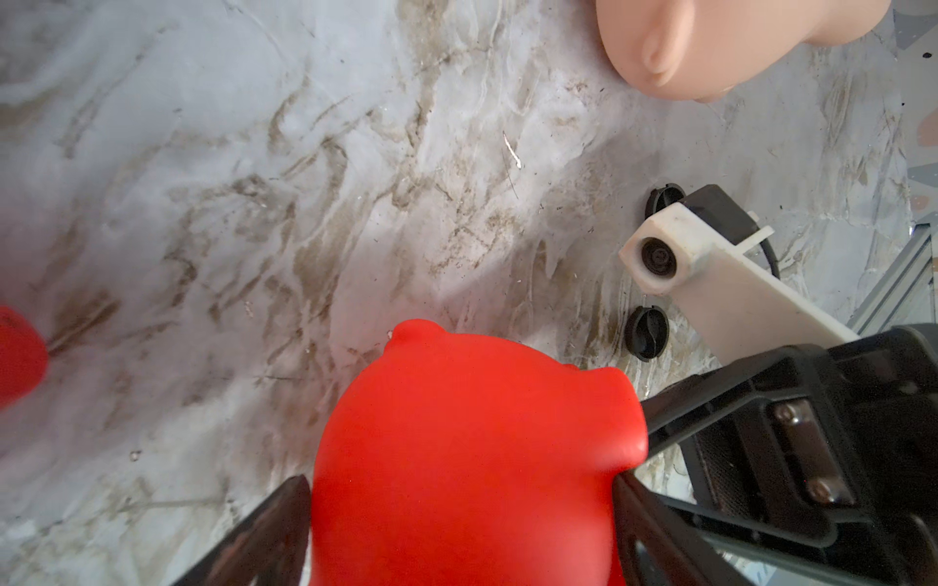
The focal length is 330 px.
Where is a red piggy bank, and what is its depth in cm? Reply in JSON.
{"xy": [477, 446], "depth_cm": 8.1}
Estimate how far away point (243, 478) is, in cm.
13.8
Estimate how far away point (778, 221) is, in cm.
28.3
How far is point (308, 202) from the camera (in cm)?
13.9
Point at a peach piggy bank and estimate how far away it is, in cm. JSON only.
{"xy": [682, 47], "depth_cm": 14.0}
